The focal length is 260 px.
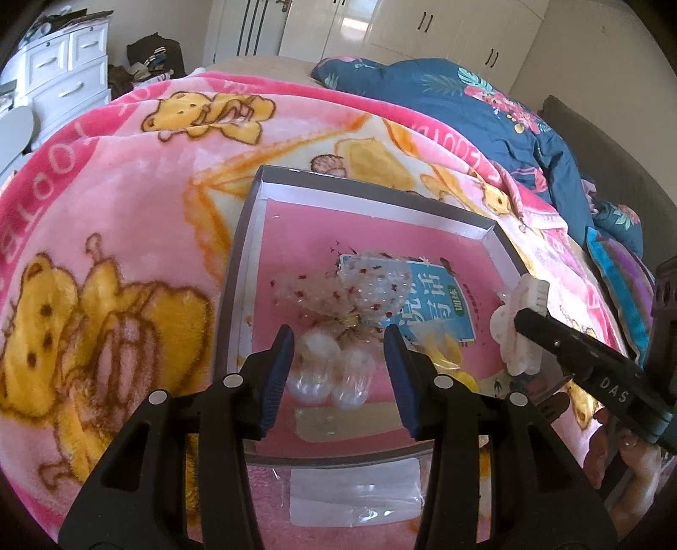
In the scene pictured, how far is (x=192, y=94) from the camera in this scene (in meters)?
0.326

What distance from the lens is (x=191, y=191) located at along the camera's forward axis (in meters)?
0.220

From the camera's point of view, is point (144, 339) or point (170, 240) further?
point (170, 240)

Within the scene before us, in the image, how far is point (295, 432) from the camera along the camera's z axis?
0.415ft

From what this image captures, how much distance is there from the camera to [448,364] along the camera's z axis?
0.164 m

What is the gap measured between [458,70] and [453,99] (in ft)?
0.524

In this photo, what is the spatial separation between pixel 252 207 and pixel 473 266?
24.8 cm

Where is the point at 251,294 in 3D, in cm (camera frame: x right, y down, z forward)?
(-6.1, 1.7, 17.6)

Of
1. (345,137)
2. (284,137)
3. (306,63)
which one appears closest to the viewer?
(284,137)

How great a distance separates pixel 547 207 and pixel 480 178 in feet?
0.709

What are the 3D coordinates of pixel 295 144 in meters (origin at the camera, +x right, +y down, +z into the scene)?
(-0.060, -0.177, 0.336)

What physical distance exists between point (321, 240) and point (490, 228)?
24.0 centimetres

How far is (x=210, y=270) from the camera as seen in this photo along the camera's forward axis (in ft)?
0.583

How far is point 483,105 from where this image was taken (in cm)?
44.5

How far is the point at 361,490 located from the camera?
0.099 meters

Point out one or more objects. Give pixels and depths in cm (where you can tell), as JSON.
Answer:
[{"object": "shallow grey box", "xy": [241, 262], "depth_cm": 16.8}, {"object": "pink bear-print blanket", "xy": [106, 212]}, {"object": "clear cellophane bag", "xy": [330, 368]}]

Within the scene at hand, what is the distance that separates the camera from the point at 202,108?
31.0 cm

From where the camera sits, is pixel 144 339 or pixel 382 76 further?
pixel 382 76
